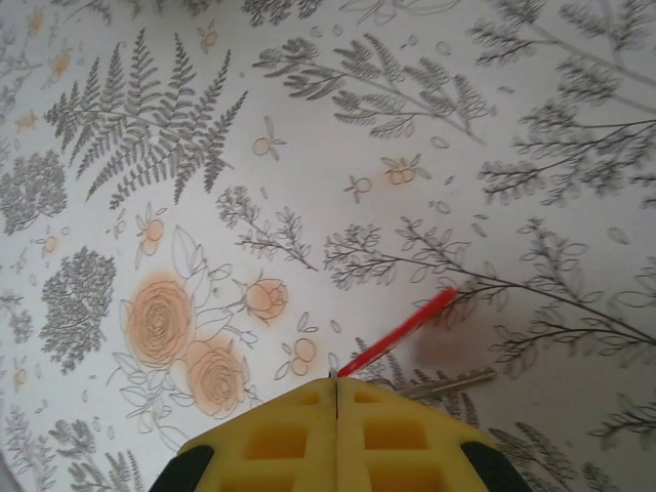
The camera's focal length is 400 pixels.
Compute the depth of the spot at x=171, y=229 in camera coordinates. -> 18.6 centimetres
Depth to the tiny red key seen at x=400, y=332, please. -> 13.3 centimetres
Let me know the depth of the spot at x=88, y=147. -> 22.6 centimetres
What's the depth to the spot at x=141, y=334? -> 18.2 centimetres
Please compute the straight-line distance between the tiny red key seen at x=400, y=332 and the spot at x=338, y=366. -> 2.5 centimetres
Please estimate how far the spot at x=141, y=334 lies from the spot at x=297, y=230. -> 9.0 centimetres
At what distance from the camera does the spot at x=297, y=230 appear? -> 15.7 centimetres
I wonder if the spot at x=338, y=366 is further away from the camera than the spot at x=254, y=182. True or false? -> false
